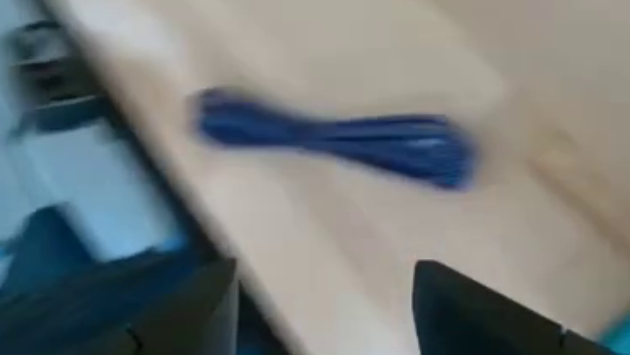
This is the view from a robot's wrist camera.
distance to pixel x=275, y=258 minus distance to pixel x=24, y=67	-0.052 m.
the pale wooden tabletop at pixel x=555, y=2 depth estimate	0.196 m.
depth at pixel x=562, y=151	0.204 m.
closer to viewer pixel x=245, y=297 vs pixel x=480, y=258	Pixel x=480, y=258.
